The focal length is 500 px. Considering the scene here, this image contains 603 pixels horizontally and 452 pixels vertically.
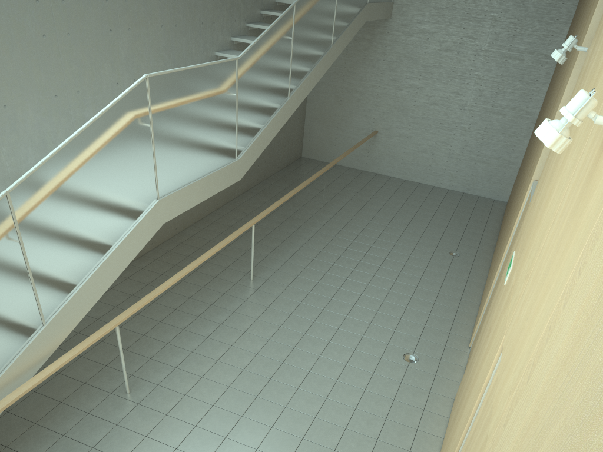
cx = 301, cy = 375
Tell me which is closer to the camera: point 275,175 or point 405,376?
point 405,376

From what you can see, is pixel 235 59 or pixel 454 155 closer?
pixel 235 59

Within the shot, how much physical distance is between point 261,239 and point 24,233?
4.92 metres

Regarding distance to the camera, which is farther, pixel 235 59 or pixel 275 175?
pixel 275 175

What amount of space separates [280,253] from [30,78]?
3.81 meters

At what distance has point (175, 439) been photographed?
4582mm

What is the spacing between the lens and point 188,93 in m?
4.59

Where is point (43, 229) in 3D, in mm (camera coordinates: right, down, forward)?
(-1835, -1039, 3564)

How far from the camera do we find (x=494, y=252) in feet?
27.0

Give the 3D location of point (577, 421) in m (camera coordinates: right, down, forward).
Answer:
(0.52, 0.09, 0.95)

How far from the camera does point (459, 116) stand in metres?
9.95

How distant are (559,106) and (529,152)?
373 centimetres

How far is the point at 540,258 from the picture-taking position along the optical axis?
2.25 meters

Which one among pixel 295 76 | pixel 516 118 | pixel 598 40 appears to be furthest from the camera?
pixel 516 118

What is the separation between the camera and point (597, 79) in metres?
2.37

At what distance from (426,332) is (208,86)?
12.1ft

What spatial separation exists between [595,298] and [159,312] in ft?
18.4

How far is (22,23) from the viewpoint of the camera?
14.9 feet

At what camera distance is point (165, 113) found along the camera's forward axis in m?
4.38

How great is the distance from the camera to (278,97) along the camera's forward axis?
626 centimetres

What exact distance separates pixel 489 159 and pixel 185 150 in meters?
7.63

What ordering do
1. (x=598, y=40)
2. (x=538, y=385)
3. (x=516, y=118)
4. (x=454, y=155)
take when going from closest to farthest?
1. (x=538, y=385)
2. (x=598, y=40)
3. (x=516, y=118)
4. (x=454, y=155)

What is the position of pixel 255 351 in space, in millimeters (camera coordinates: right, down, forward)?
(-528, -275, 5715)
